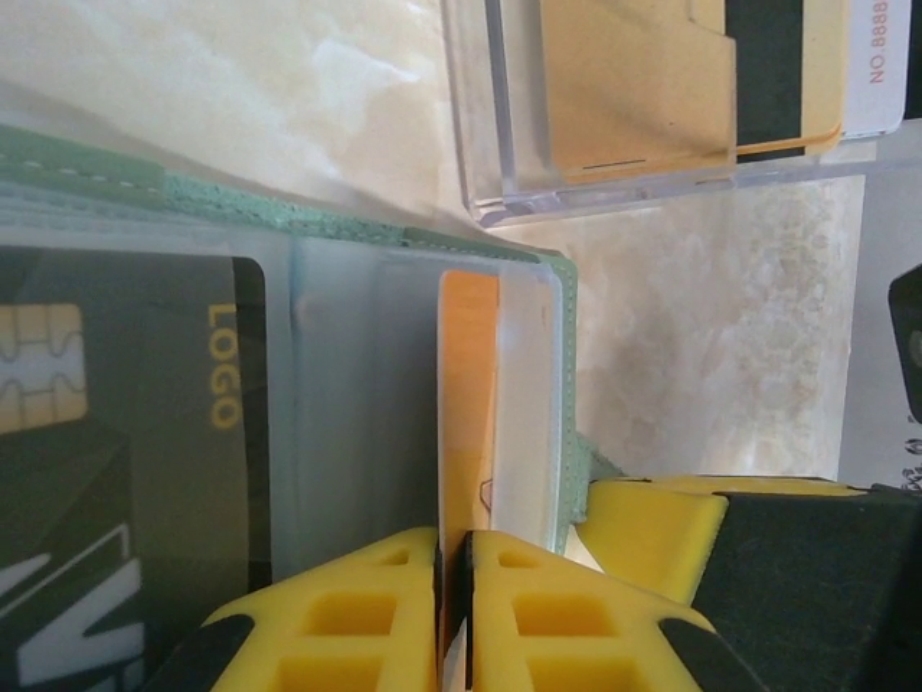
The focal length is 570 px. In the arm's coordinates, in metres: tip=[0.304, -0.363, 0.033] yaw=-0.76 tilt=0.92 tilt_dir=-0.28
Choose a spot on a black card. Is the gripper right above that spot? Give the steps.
Black card: at (130, 420)
Where the gripper would land: (401, 536)
Error right in the image ≈ -0.046 m
Error up in the image ≈ 0.028 m
Image right, in the arm's axes = (cos(yaw), sin(yaw)) = (cos(-0.76), sin(-0.76)) = (0.725, -0.689)
Image up, in the arm's axes = (-sin(yaw), cos(yaw)) = (0.689, 0.725)
Move = error right × image right + error up × image up = -0.046 × (0.725, -0.689) + 0.028 × (0.689, 0.725) = (-0.014, 0.052) m
Target = tip + move = (0.304, -0.363) + (-0.014, 0.052) = (0.290, -0.311) m
Distance to move = √((-0.014)² + 0.052²) = 0.054 m
Lined up (within 0.02 m)? 0.054 ≥ 0.02, so no
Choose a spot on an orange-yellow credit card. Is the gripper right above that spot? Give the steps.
Orange-yellow credit card: at (467, 391)
Where the gripper would land: (401, 536)
Error right in the image ≈ -0.001 m
Error up in the image ≈ 0.028 m
Image right, in the arm's axes = (cos(yaw), sin(yaw)) = (cos(-0.76), sin(-0.76)) = (0.725, -0.689)
Image up, in the arm's axes = (-sin(yaw), cos(yaw)) = (0.689, 0.725)
Move = error right × image right + error up × image up = -0.001 × (0.725, -0.689) + 0.028 × (0.689, 0.725) = (0.019, 0.021) m
Target = tip + move = (0.304, -0.363) + (0.019, 0.021) = (0.323, -0.342) m
Distance to move = √(0.019² + 0.021²) = 0.028 m
Lined up (within 0.02 m)? 0.028 ≥ 0.02, so no
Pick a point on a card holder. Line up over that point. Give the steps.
Card holder: at (566, 309)
Where the gripper would land: (401, 536)
Error right in the image ≈ 0.056 m
Error up in the image ≈ 0.041 m
Image right, in the arm's axes = (cos(yaw), sin(yaw)) = (cos(-0.76), sin(-0.76)) = (0.725, -0.689)
Image up, in the arm's axes = (-sin(yaw), cos(yaw)) = (0.689, 0.725)
Move = error right × image right + error up × image up = 0.056 × (0.725, -0.689) + 0.041 × (0.689, 0.725) = (0.069, -0.009) m
Target = tip + move = (0.304, -0.363) + (0.069, -0.009) = (0.373, -0.372) m
Distance to move = √(0.069² + (-0.009)²) = 0.070 m
Lined up already (within 0.02 m)? 0.070 ≥ 0.02, so no
